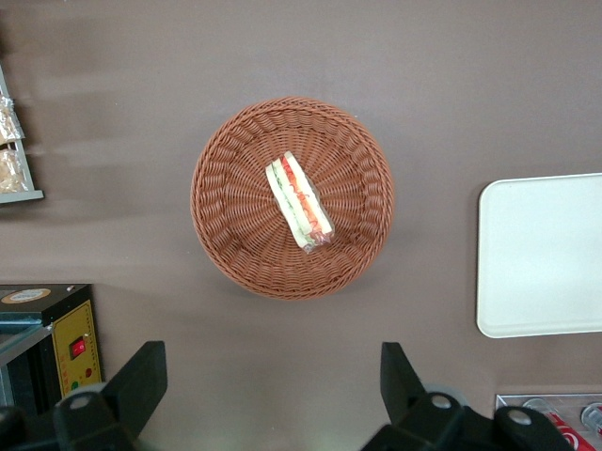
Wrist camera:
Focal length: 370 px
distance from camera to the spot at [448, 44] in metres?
0.532 metres
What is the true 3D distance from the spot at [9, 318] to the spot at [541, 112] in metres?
0.814 metres
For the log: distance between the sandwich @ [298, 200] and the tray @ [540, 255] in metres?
0.414 metres
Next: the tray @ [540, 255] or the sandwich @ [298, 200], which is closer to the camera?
the sandwich
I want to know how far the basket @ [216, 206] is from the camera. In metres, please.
0.561 metres
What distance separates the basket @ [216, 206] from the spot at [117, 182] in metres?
0.169 metres
